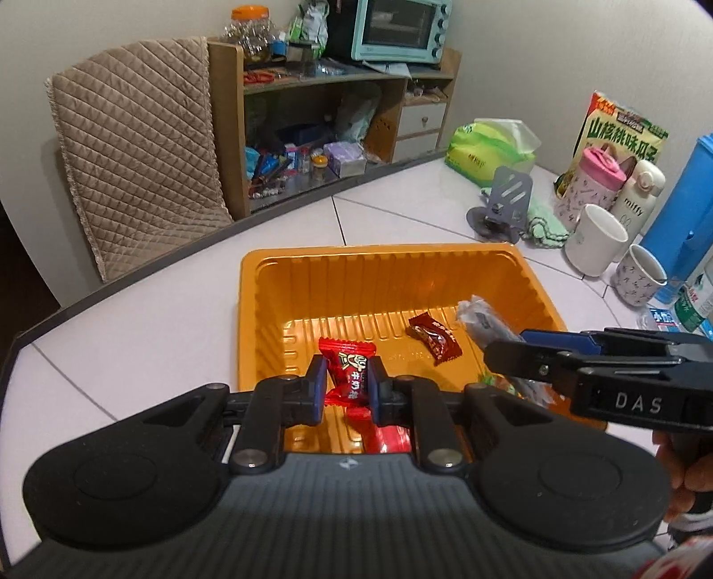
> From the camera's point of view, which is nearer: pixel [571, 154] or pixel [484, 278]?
Pixel [484, 278]
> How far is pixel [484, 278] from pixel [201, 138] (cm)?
About 81.1 centimetres
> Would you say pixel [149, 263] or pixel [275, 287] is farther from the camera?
Pixel [149, 263]
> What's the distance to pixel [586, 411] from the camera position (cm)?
About 9.8 centimetres
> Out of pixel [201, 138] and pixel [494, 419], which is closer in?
Pixel [494, 419]
